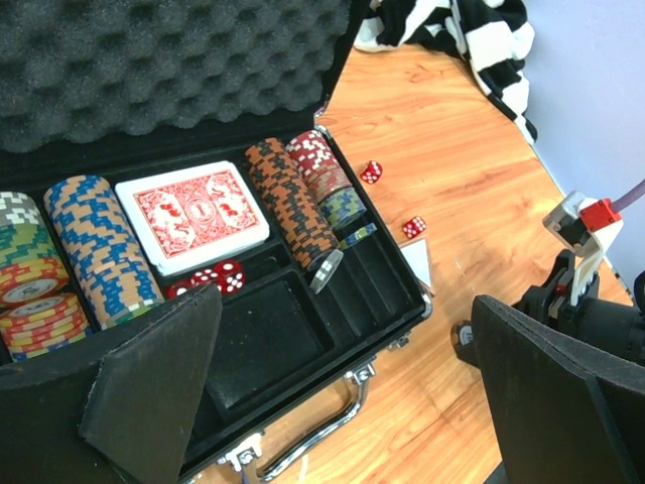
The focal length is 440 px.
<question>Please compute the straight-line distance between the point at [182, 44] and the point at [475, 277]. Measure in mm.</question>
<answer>363 mm</answer>
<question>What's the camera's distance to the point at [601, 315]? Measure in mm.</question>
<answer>314 mm</answer>
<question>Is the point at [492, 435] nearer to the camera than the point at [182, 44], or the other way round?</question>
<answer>The point at [182, 44]</answer>
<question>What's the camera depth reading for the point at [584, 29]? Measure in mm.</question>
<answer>632 mm</answer>
